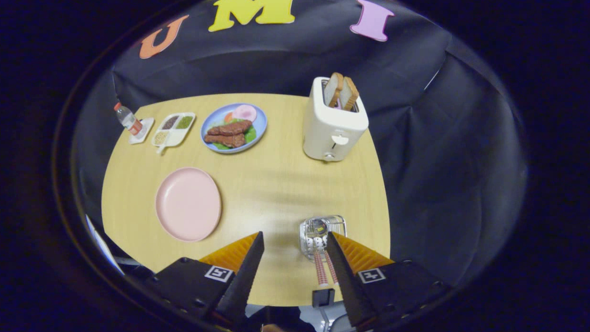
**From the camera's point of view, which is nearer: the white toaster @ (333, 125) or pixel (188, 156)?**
the white toaster @ (333, 125)

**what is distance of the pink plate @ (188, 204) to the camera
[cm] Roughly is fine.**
31 centimetres

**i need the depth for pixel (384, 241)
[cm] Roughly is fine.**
32 centimetres

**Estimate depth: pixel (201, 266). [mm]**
59 millimetres

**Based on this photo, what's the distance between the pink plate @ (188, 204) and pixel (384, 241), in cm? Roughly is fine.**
53 centimetres

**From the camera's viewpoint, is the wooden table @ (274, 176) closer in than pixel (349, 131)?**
no

